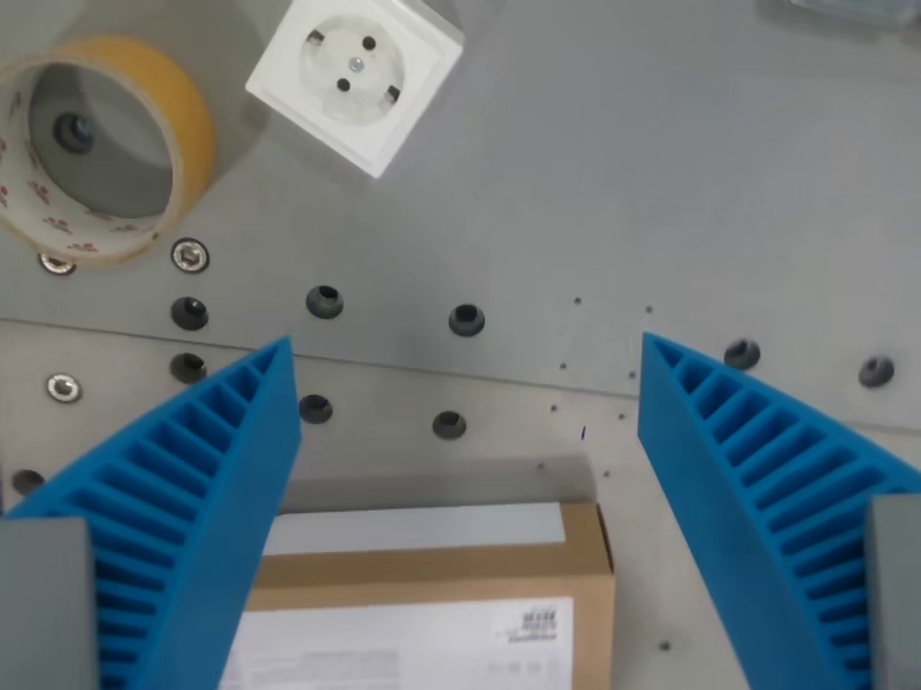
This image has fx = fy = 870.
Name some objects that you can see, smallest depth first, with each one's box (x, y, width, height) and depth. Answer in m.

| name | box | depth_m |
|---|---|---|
| white power socket | [246, 0, 217, 177] | 0.351 |
| yellow tape roll | [0, 36, 216, 230] | 0.375 |
| metal screw | [171, 239, 39, 34] | 0.416 |
| metal screw | [39, 254, 37, 22] | 0.417 |
| cardboard box | [222, 503, 392, 187] | 0.429 |
| metal screw | [46, 374, 36, 30] | 0.446 |

